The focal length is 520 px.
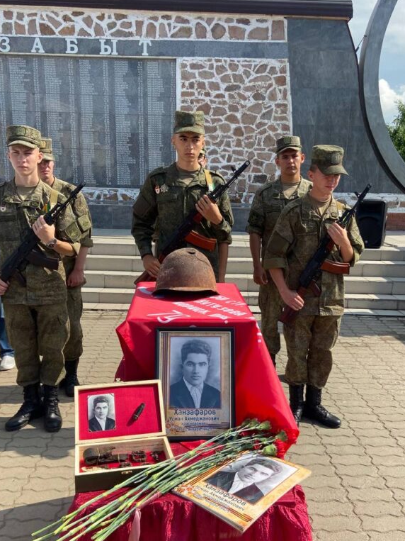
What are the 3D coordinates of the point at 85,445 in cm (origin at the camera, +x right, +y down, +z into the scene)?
(-40, 60, 178)

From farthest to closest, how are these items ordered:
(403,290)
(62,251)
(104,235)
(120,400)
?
(104,235) > (403,290) > (62,251) > (120,400)

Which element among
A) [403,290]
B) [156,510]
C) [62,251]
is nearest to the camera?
[156,510]

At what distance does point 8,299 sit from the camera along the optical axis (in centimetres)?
345

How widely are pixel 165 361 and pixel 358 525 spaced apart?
1473 mm

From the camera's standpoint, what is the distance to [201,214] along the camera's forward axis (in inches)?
143

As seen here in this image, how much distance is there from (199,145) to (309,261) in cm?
112

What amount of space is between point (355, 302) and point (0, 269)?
195 inches

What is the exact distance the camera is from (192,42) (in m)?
9.12

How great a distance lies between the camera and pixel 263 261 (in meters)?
3.63

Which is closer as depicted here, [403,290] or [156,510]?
[156,510]

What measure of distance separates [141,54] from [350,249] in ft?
23.2

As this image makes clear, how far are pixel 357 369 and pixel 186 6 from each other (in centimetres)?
695

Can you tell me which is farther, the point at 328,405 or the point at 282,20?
the point at 282,20

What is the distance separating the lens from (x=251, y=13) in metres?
9.05

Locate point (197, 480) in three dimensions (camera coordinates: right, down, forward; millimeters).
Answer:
(-15, 683, 1669)

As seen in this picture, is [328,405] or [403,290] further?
[403,290]

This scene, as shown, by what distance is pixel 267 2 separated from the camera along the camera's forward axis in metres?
8.92

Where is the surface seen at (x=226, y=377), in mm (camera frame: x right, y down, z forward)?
(97, 422, 2035)

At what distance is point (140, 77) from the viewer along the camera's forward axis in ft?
30.3

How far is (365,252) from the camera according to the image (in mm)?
7855

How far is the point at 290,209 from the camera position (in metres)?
3.47

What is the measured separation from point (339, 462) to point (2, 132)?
8.38 meters
